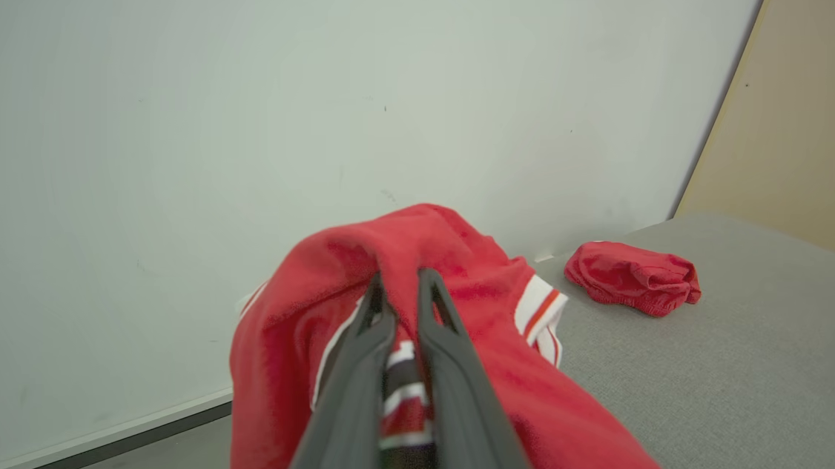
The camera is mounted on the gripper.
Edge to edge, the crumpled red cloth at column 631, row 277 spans 9 cm.
